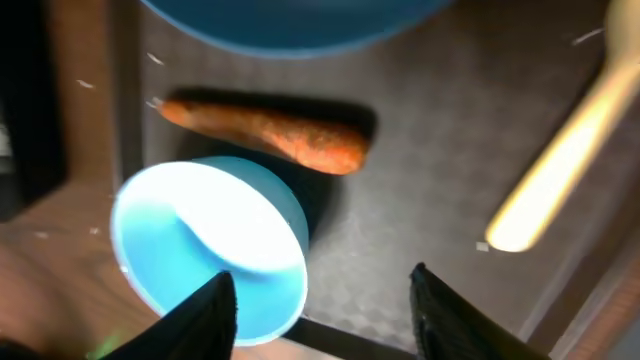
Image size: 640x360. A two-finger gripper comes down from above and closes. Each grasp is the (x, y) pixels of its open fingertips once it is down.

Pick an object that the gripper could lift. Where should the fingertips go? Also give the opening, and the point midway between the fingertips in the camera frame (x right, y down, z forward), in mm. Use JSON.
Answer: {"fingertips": [[313, 183], [315, 88]], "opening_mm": 55, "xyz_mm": [-2, -22, 183]}

